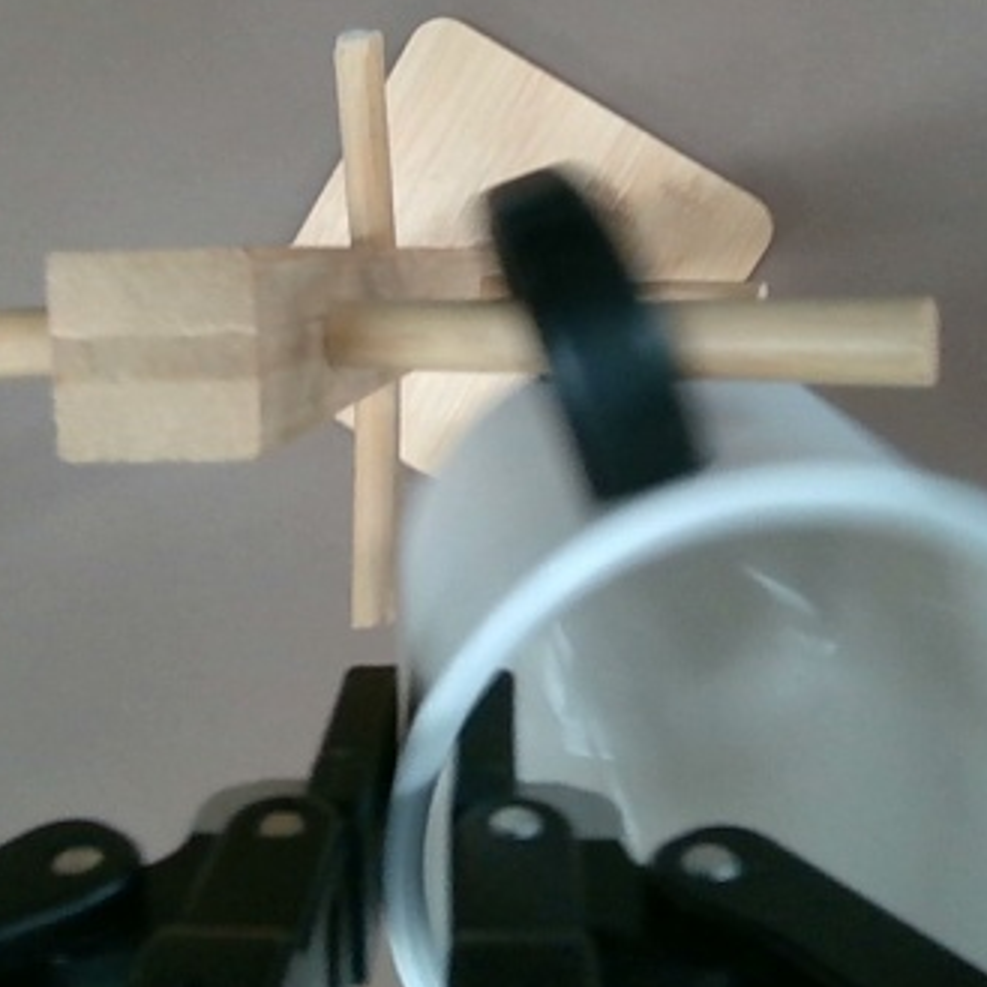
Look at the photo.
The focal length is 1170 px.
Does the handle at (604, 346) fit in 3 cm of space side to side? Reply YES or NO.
YES
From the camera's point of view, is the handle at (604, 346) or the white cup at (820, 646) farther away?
The white cup is further away.
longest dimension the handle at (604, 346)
Approximately 4.1 cm.
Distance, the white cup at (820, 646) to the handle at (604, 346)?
Roughly 10.4 cm in a straight line.
